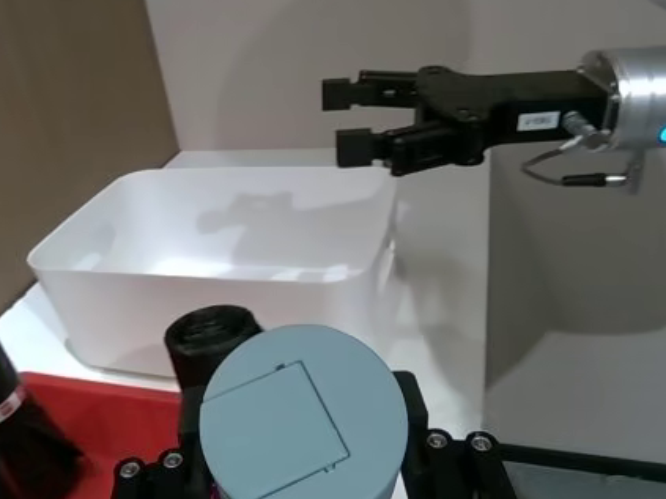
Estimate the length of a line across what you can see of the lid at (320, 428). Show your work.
Real span ≈ 5.0 cm
Endpoints: (201, 435), (407, 423)
Apparent span = √((407 - 201)² + (435 - 423)²) = 206 px
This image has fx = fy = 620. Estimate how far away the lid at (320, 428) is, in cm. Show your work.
Depth = focal length × real span / apparent span = 620 × 5.0 / 206 = 15.0 cm
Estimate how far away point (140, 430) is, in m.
0.428
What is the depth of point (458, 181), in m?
0.800
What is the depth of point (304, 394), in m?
0.155
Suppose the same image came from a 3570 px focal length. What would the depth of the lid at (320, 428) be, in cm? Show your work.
Depth = focal length × real span / apparent span = 3570 × 5.0 / 206 = 86.7 cm
